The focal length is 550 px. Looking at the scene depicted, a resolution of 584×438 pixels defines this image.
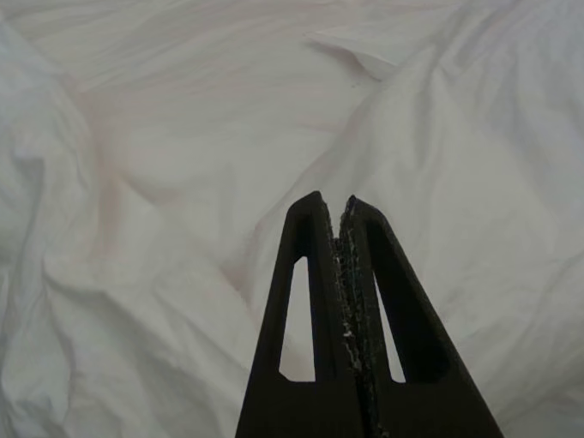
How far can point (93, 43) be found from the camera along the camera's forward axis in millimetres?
673

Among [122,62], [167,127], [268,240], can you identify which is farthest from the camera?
[122,62]

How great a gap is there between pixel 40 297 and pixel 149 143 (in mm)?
174

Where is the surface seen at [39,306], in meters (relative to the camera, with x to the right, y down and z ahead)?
(-0.146, 0.051, 0.319)

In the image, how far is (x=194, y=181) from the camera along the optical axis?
0.430 meters

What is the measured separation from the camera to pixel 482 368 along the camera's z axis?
0.320 meters

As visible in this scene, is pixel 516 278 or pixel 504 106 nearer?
pixel 516 278

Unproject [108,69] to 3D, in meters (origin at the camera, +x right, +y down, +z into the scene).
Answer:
(-0.196, -0.157, 0.600)

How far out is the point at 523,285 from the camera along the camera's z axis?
331 mm

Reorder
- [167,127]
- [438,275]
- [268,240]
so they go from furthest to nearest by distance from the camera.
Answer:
1. [167,127]
2. [268,240]
3. [438,275]

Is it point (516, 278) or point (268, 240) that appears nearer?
point (516, 278)

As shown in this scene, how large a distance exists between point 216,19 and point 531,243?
1.705 feet

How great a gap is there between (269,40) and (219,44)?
58mm

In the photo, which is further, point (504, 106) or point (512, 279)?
point (504, 106)

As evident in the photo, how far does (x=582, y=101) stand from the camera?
0.372m

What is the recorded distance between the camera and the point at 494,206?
1.143ft

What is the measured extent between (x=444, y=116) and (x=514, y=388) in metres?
0.185

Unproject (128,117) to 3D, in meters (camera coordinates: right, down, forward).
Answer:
(-0.142, -0.087, 0.484)

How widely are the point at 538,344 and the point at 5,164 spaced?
34.4 centimetres

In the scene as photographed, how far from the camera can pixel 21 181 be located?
1.129 feet

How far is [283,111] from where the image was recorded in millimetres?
493

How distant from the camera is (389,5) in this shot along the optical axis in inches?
29.52

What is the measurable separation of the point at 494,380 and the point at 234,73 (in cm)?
38.3
